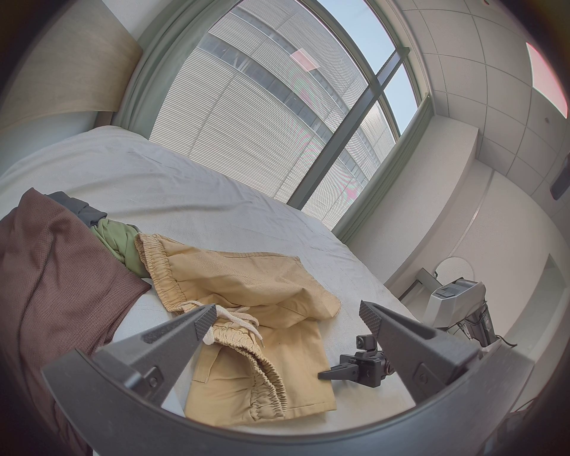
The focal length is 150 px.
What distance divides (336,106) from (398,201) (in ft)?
4.767

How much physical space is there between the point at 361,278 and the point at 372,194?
1.395 meters

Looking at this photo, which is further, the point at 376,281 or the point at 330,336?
the point at 376,281

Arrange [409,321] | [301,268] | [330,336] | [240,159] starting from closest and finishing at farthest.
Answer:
[409,321] → [330,336] → [301,268] → [240,159]

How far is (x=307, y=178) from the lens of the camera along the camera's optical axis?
58.77 inches

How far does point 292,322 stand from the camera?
23.8 cm

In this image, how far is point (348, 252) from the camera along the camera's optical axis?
1.211 metres

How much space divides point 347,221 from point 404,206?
0.841 metres

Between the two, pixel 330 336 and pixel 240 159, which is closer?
pixel 330 336

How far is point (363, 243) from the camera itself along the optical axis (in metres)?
2.016

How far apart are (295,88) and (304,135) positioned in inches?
16.13

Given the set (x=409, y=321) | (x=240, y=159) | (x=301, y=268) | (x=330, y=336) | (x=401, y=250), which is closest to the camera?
(x=409, y=321)

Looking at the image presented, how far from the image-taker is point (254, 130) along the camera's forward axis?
1046 millimetres

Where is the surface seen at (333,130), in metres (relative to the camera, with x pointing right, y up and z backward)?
(0.485, 0.977, -1.339)

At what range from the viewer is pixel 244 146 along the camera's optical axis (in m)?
1.086

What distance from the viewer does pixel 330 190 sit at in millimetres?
1654

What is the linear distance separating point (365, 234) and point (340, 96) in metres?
1.723

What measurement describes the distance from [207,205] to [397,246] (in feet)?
6.934

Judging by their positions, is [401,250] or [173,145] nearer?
[173,145]

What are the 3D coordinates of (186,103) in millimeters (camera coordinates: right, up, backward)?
(-639, 815, -717)

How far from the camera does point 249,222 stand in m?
0.575

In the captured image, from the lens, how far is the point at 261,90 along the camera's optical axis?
34.76 inches

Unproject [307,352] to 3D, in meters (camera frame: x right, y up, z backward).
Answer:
(0.041, -0.226, -0.233)
